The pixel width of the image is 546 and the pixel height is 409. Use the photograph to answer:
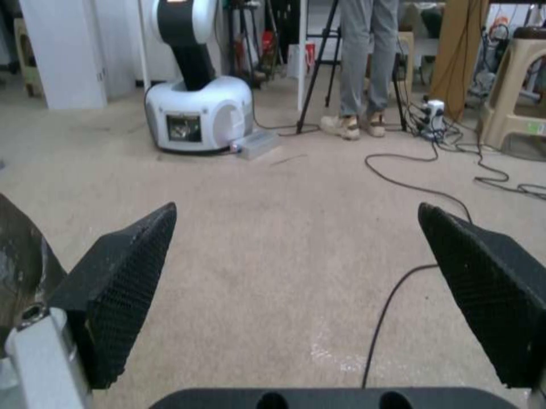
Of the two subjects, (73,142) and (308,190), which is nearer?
(308,190)

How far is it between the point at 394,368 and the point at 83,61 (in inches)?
75.61

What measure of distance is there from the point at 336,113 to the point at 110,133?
132.8 centimetres

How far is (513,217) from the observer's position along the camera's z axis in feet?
3.404

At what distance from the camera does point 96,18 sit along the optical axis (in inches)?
63.72

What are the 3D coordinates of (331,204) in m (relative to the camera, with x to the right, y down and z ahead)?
(0.210, 0.000, 1.019)

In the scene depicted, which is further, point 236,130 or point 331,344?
point 236,130

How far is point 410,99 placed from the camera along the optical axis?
2.283m

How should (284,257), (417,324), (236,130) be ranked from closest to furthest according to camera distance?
(417,324) < (284,257) < (236,130)

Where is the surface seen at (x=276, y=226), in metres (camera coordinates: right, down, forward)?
(0.007, 0.053, 0.908)

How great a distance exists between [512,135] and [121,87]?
256.2cm

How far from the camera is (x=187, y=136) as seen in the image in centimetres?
118.4

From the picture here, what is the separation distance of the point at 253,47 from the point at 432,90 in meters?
1.415

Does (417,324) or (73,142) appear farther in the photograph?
(73,142)

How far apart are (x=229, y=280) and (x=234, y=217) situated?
23.1 centimetres

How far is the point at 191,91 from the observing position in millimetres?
1271

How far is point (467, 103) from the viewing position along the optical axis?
7.620 feet

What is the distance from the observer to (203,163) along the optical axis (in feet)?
3.914

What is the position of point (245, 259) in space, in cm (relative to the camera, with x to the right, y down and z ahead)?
(-7.9, 11.7, 78.7)

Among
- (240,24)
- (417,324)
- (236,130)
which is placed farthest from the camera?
(240,24)

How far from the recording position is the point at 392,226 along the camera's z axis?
945mm

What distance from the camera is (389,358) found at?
0.585 metres

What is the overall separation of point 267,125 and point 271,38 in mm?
1326
